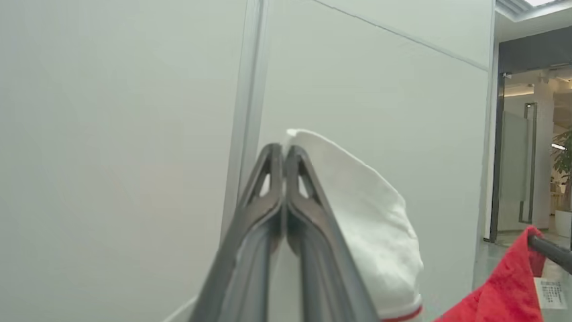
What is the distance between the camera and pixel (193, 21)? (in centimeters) 64.9
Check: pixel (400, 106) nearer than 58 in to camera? yes
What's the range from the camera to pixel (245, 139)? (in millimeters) 727
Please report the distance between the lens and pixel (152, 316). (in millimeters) 636
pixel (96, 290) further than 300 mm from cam yes
